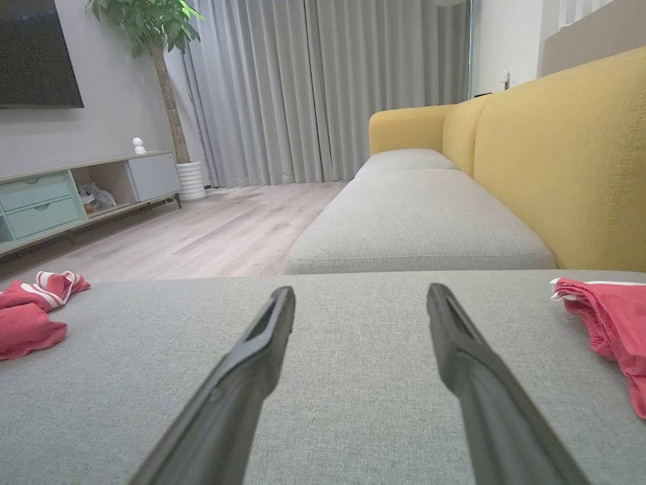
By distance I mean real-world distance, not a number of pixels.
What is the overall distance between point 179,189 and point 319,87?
1.722m

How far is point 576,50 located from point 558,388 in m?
1.472

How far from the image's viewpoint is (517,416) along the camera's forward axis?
5.7cm

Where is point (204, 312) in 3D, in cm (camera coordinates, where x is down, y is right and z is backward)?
(8.5, -14.2, -41.0)

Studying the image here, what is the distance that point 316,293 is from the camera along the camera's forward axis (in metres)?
0.422

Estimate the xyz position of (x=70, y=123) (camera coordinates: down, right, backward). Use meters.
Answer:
(-0.833, -1.774, -2.529)

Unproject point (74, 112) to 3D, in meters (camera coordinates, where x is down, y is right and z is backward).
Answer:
(-0.921, -1.768, -2.564)

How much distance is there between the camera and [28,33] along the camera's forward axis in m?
2.195

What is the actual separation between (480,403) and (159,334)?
379 millimetres

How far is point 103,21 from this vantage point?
2.834 metres

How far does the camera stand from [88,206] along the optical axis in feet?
7.934

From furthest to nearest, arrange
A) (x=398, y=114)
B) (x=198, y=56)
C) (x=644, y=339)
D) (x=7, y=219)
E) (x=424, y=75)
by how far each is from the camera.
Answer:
(x=198, y=56) → (x=424, y=75) → (x=398, y=114) → (x=7, y=219) → (x=644, y=339)

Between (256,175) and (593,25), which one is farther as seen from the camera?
(256,175)

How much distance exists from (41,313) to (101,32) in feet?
10.804

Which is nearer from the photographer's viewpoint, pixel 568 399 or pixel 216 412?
pixel 216 412

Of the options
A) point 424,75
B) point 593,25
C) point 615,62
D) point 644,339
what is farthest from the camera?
point 424,75

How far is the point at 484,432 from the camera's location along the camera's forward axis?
0.195 ft

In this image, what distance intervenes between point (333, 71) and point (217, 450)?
383.0 centimetres

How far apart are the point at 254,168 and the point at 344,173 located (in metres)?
1.042

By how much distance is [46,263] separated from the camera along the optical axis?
1.996m

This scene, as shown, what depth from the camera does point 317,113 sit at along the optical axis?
11.870 feet

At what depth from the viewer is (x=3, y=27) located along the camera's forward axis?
205.5 cm
